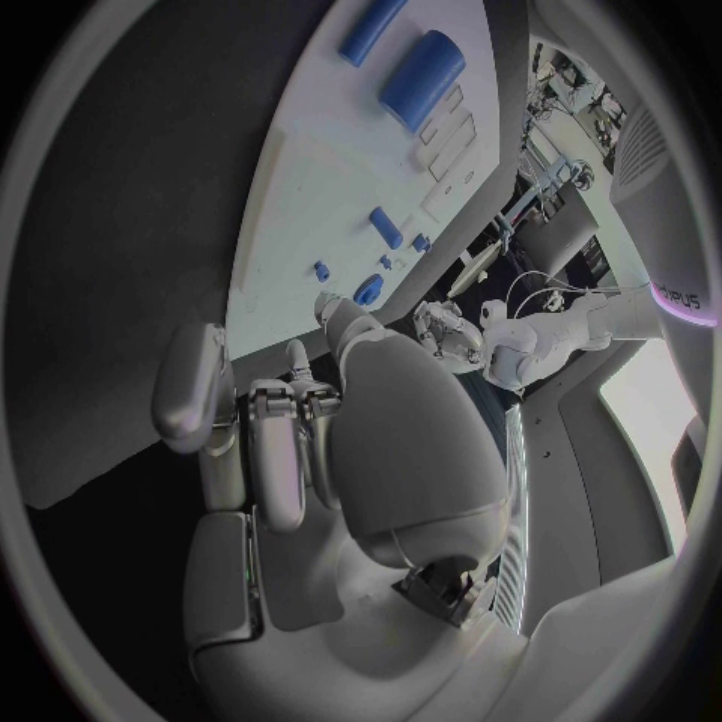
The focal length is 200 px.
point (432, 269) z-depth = 57 cm
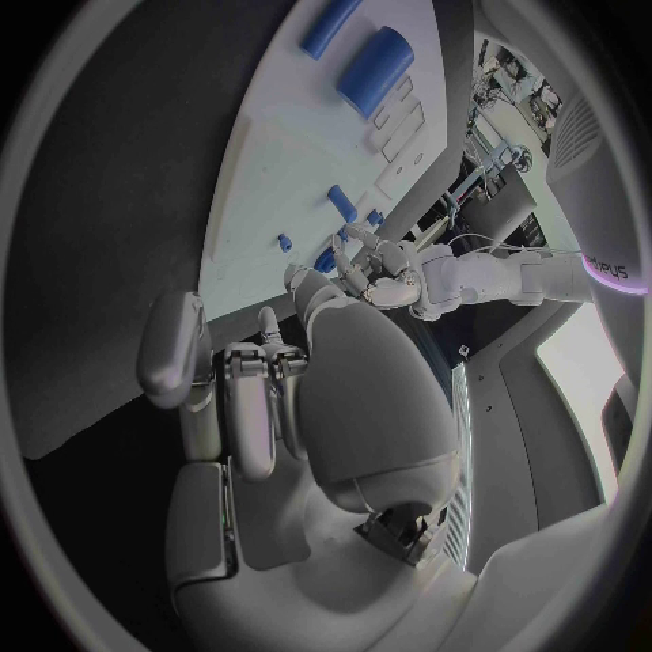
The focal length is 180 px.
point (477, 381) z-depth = 208 cm
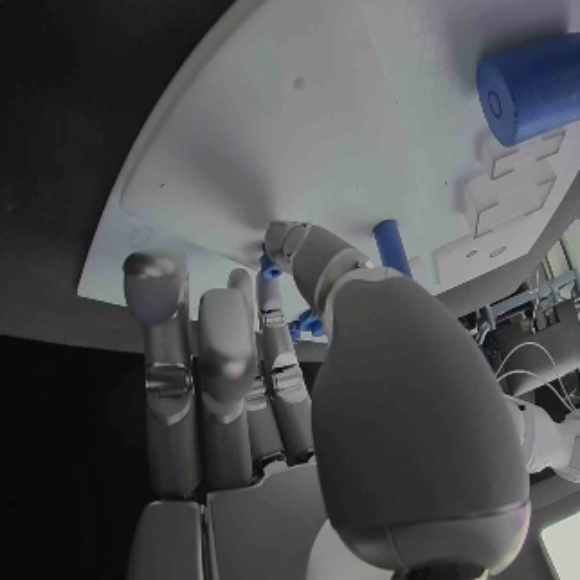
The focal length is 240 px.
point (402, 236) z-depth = 17 cm
